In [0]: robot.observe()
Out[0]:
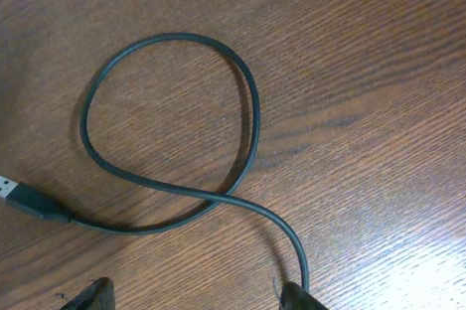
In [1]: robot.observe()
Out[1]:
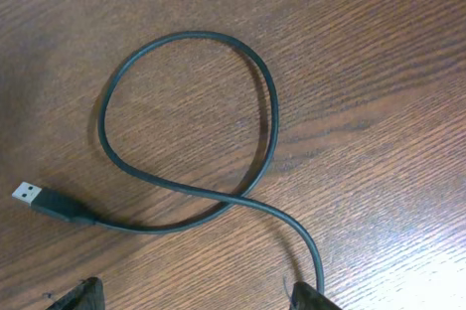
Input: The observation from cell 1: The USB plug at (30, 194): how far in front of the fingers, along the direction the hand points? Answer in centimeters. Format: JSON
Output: {"result_cm": 10.3}
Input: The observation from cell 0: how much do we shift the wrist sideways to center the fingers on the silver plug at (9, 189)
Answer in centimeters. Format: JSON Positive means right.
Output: {"right_cm": -11.7}
